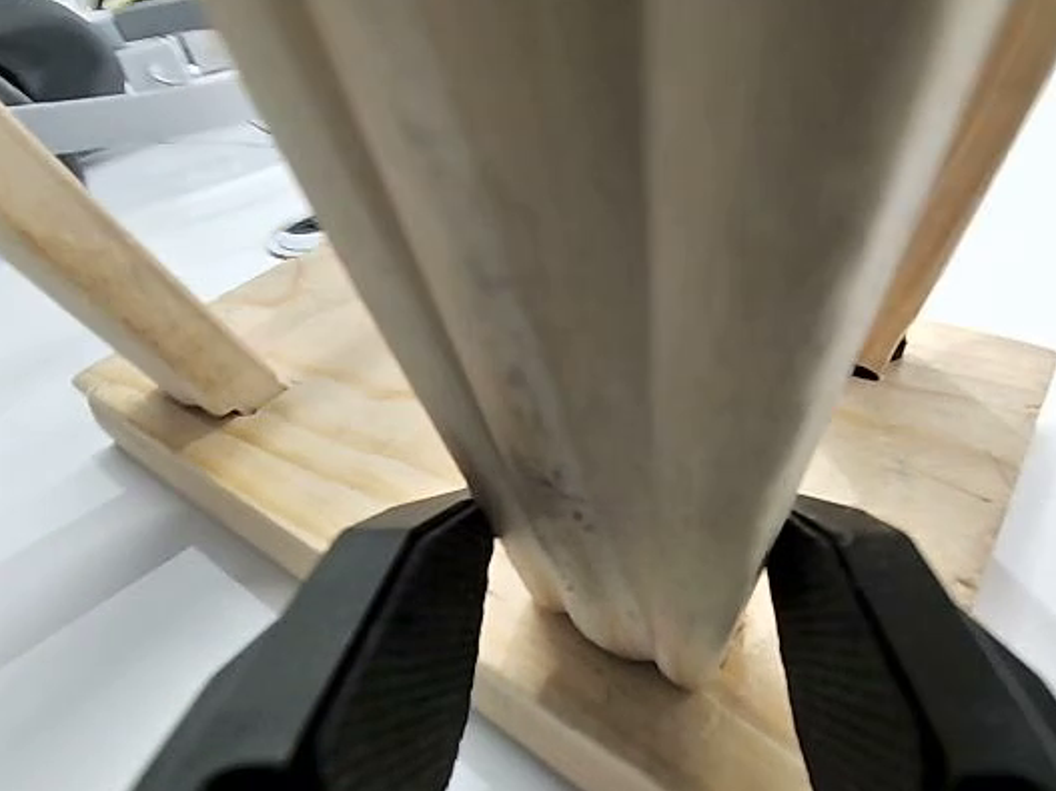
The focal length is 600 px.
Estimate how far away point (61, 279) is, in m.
0.13
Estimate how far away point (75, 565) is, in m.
0.17
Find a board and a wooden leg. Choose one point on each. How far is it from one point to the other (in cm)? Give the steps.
Board: at (698, 767), depth ≈ 9.5 cm
Wooden leg: at (31, 211), depth ≈ 12.7 cm
Offset across the image ≈ 17.1 cm
Depth offset = 12.7 − 9.5 = 3.2 cm
Total distance = √(offset across the image² + depth offset²) = √(17.1² + 3.2²) = 17.4 cm
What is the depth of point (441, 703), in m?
0.07
